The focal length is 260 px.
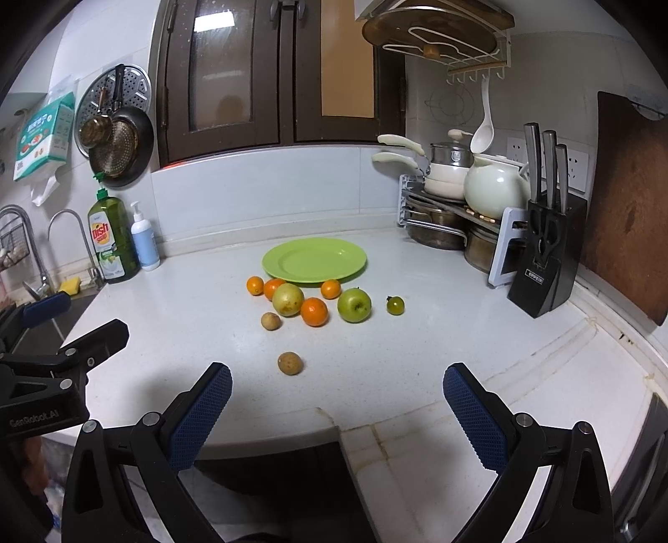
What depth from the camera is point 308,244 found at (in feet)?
2.028

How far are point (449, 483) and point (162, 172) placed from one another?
0.831 m

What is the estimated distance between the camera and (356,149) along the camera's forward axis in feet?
2.124

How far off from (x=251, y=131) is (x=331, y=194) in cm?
30.3

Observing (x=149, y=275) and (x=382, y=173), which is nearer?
(x=149, y=275)

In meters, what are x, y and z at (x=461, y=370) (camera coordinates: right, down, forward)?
(0.052, 0.035, 0.095)

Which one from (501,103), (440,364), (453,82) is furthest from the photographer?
(453,82)

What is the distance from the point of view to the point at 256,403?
0.257 meters

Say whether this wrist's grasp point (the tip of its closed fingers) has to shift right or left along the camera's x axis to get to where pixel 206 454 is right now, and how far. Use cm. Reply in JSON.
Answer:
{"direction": "left", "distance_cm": 14.1}

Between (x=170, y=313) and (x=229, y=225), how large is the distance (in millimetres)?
342

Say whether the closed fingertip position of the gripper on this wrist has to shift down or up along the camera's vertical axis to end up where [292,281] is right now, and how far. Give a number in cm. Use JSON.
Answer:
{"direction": "up", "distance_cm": 4.7}

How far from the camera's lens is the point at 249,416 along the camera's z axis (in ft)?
0.792

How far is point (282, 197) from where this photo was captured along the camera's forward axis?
665mm

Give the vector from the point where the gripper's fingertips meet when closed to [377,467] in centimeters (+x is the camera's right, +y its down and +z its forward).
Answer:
(3.6, 13.0, 6.5)

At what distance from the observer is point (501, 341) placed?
0.333 metres

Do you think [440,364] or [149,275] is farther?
[149,275]

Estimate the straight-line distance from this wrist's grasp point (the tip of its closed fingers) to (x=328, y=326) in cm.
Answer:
25.0

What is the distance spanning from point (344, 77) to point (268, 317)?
729mm

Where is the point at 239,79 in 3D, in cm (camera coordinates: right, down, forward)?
(-28.2, -59.4, 51.7)

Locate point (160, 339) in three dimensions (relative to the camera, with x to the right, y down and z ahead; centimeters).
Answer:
(-28.6, 8.4, 33.7)

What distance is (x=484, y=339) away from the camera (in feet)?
1.119

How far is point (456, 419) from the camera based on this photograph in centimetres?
23.1

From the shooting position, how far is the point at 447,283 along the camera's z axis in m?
0.485

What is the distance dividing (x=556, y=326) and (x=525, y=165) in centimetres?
30.9

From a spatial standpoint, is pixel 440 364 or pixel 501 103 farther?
pixel 501 103

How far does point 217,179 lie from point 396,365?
0.615 m

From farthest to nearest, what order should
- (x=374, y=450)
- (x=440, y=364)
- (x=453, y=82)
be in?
(x=453, y=82) → (x=440, y=364) → (x=374, y=450)
